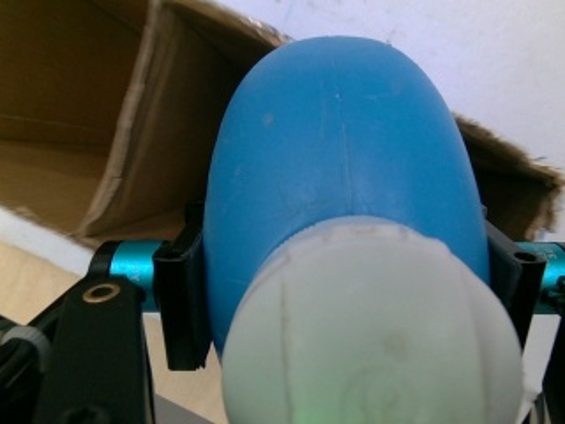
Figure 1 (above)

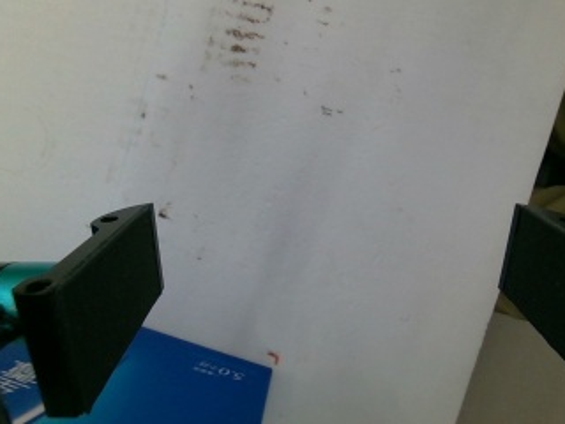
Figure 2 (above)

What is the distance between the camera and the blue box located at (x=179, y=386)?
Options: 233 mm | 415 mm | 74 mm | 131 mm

233 mm

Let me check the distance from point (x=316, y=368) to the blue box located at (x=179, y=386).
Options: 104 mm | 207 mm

104 mm

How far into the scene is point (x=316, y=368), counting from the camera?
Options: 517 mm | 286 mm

286 mm

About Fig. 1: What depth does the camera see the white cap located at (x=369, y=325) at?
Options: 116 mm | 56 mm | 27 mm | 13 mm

56 mm

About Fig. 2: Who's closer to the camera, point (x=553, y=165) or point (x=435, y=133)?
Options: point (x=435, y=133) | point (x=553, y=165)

point (x=435, y=133)

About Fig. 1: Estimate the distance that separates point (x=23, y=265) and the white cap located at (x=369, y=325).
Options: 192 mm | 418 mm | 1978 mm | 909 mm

418 mm

